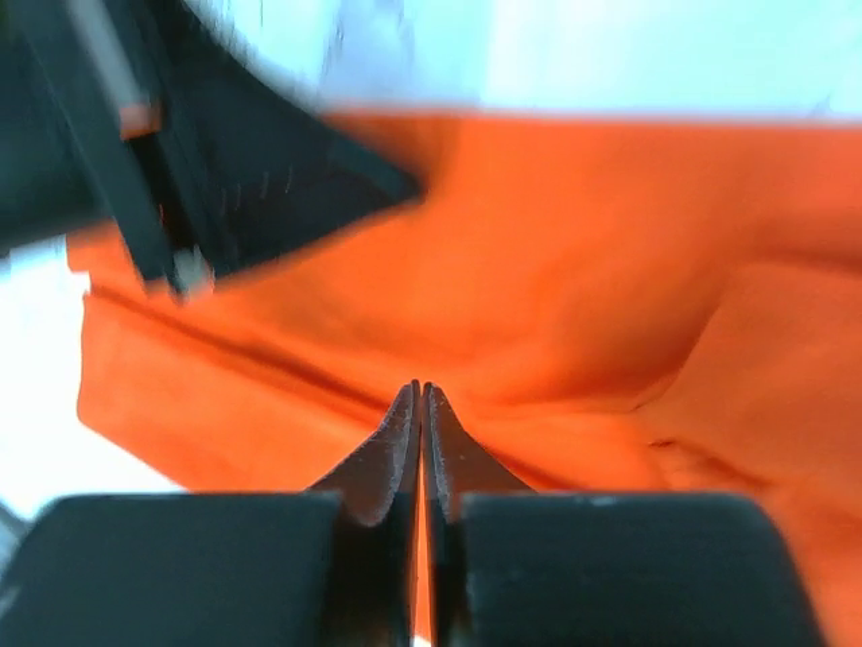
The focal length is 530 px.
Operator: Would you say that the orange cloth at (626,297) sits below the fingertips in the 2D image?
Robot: no
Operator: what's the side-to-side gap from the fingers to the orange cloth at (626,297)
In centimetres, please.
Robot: 6.8 cm right
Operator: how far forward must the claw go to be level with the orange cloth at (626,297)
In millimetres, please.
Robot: 38 mm
